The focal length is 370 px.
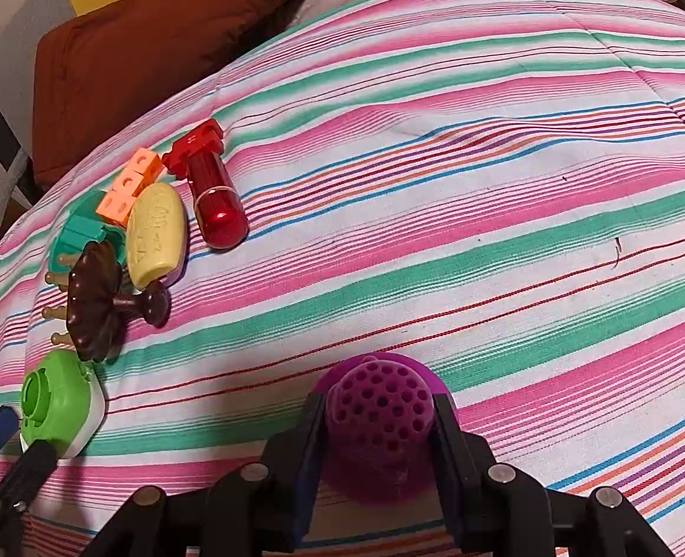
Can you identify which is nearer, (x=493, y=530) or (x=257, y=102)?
(x=493, y=530)

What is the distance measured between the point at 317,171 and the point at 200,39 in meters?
0.310

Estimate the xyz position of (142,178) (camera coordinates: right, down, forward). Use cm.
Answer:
(-14.6, -7.4, 22.8)

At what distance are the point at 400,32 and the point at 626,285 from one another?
256 mm

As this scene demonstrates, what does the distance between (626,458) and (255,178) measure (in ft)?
0.757

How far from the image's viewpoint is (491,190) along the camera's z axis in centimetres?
16.1

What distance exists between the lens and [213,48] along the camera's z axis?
1.160ft

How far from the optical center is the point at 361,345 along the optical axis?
14.4cm

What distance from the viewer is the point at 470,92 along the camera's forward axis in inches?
7.78

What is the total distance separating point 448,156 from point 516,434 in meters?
0.137

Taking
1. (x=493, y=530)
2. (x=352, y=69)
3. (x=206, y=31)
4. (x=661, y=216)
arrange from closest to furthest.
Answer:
1. (x=493, y=530)
2. (x=661, y=216)
3. (x=352, y=69)
4. (x=206, y=31)

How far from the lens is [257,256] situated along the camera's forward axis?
0.182m

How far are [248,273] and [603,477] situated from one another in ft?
0.593

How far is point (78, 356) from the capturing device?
0.147 metres

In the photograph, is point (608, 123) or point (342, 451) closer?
point (342, 451)

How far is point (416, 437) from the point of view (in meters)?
0.084

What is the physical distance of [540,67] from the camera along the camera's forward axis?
0.196m

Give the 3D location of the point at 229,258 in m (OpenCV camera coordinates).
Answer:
(-0.060, -0.011, 0.187)

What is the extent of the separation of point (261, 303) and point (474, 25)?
277 mm

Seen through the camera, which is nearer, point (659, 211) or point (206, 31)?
point (659, 211)

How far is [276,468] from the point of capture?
3.05 inches

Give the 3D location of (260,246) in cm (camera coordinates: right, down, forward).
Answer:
(-4.2, -1.7, 18.4)

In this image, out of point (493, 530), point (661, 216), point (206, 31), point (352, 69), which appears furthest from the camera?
point (206, 31)
